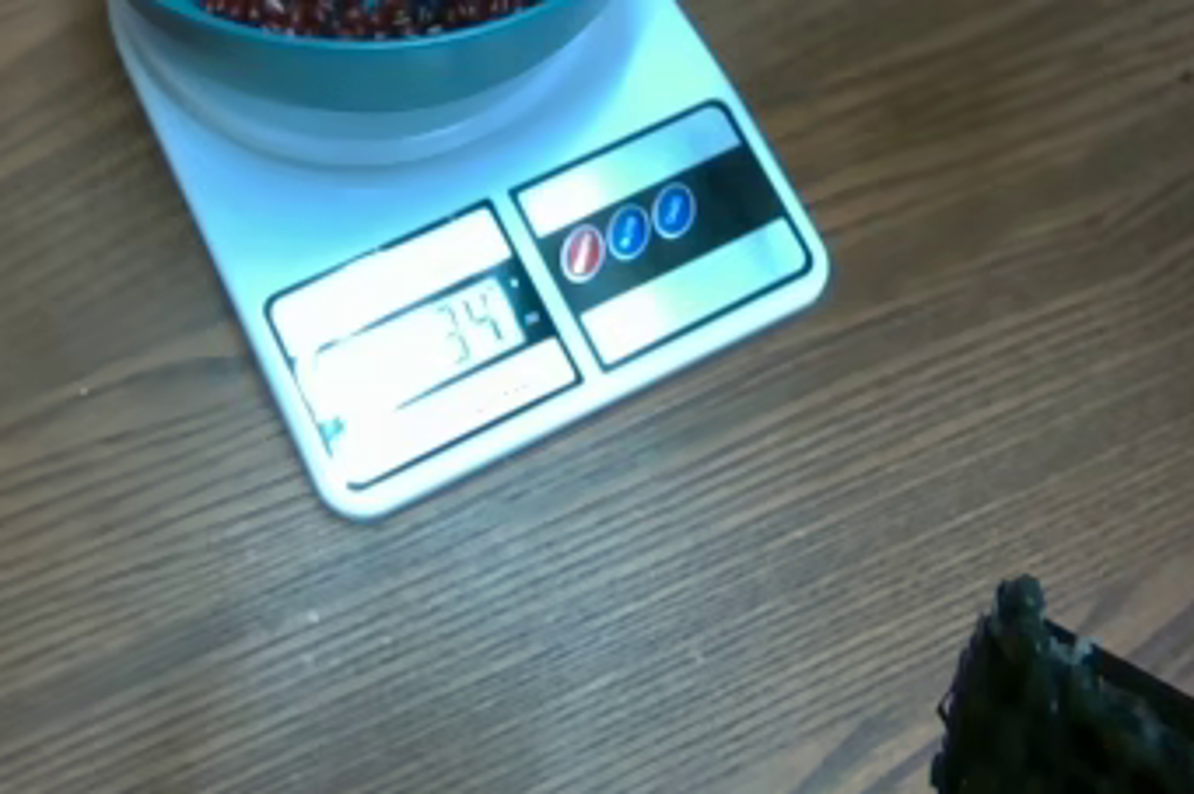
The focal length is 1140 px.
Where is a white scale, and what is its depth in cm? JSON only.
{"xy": [495, 253], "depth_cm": 30.5}
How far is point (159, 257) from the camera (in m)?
0.33
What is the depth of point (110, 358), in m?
0.31
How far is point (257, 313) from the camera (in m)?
0.30
